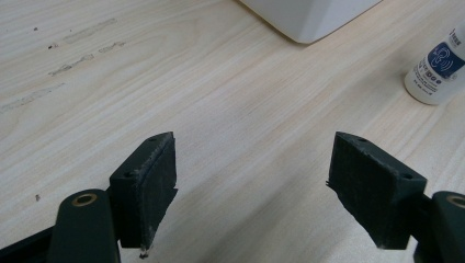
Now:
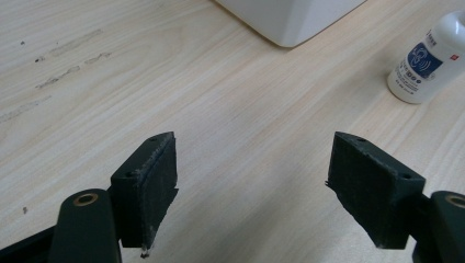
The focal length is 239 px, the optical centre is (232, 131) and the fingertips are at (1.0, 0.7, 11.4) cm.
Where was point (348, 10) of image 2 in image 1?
[365, 8]
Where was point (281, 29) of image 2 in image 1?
[299, 24]
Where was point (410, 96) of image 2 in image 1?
[428, 97]
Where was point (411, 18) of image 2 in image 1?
[428, 18]
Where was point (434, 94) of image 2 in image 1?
[452, 96]
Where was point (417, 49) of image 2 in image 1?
[438, 49]
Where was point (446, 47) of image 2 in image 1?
out of view
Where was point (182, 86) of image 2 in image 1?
[198, 78]
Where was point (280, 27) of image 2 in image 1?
[298, 23]
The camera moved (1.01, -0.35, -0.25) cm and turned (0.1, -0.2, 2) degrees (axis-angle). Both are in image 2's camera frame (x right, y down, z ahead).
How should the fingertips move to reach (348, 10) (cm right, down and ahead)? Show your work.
Match in image 1: (365, 8)
Lens distortion: small
Corrected for the turn = (365, 8) rotated by (-0.1, 0.2, -2) degrees = (362, 4)
Parallax in x = 362 - 348 = 14 px
Pixels from centre = 362 - 232 = 130 px
Depth = (focal length * move right - pixels from centre * move ahead) / parallax = (239 * 1.01 - 130 * (-0.25)) / 14 = (241.39 - (-32.5)) / 14 = 273.89 / 14 = 19.6 cm
Right of the camera: about 9.6 cm
Down from the camera: about -10.1 cm
Offset = (right, down, depth) - fingertips = (9.6, -10.1, 19.6) - (1.0, 0.7, 11.4) = (8.6, -10.8, 8.2) cm
Would the fingertips close on that exact spot? no
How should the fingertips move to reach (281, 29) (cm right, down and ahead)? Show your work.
Match in image 1: (299, 24)
Lens distortion: small
Corrected for the turn = (299, 24) rotated by (-0.1, 0.2, -2) degrees = (296, 22)
Parallax in x = 296 - 281 = 15 px
Pixels from centre = 296 - 232 = 64 px
Depth = (focal length * move right - pixels from centre * move ahead) / parallax = (239 * 1.01 - 64 * (-0.25)) / 15 = (241.39 - (-16)) / 15 = 257.39 / 15 = 17.2 cm
Right of the camera = (x - centre x) * depth / focal length = (281 - 232) * 17.2 / 239 = 3.5 cm
Down from the camera = (y - centre y) * depth / focal length = (29 - 131) * 17.2 / 239 = -7.3 cm
Offset = (right, down, depth) - fingertips = (3.5, -7.3, 17.2) - (1.0, 0.7, 11.4) = (2.5, -8.0, 5.8) cm
Would the fingertips close on that exact spot? no
